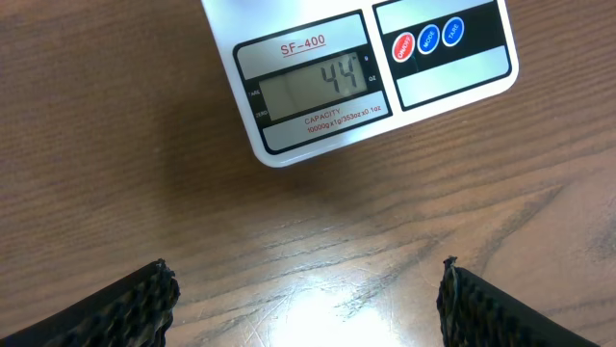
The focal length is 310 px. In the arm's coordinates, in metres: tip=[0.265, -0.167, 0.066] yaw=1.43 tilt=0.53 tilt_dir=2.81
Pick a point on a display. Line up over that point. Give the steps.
Display: pixel (330, 80)
Where the gripper would land: (292, 246)
Error right in the picture ~ 0.016 m
Error up in the picture ~ 0.084 m
Picture right, in the arm's axes = (cos(yaw), sin(yaw)) = (cos(1.43), sin(1.43)) = (0.140, 0.990)
Picture up, in the arm's axes = (-sin(yaw), cos(yaw)) = (-0.990, 0.140)
Move = error right * picture right + error up * picture up = 0.016 * (0.140, 0.990) + 0.084 * (-0.990, 0.140) = (-0.081, 0.028) m
Goal = tip + move = (0.265, -0.167) + (-0.081, 0.028) = (0.184, -0.139) m
Distance to move = sqrt((-0.081)**2 + 0.028**2) = 0.086 m
Lined up before the move (within 0.02 m)? 0.086 >= 0.02, so no
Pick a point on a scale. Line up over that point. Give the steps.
Scale: pixel (349, 67)
Where the gripper would land: (292, 246)
Error right in the picture ~ 0.027 m
Error up in the picture ~ 0.091 m
Picture right, in the arm's axes = (cos(yaw), sin(yaw)) = (cos(1.43), sin(1.43)) = (0.140, 0.990)
Picture up, in the arm's axes = (-sin(yaw), cos(yaw)) = (-0.990, 0.140)
Move = error right * picture right + error up * picture up = 0.027 * (0.140, 0.990) + 0.091 * (-0.990, 0.140) = (-0.086, 0.039) m
Goal = tip + move = (0.265, -0.167) + (-0.086, 0.039) = (0.179, -0.128) m
Distance to move = sqrt((-0.086)**2 + 0.039**2) = 0.094 m
Lined up before the move (within 0.02 m)? 0.094 >= 0.02, so no
